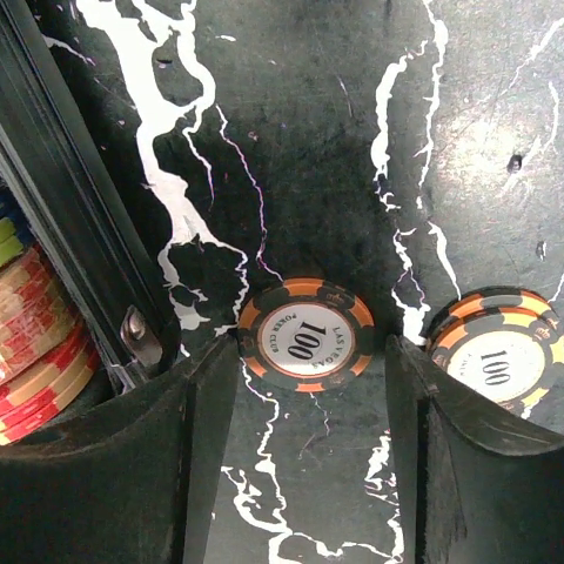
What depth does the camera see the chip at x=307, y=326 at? Around 14.2 centimeters.
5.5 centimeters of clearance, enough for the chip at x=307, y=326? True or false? True.
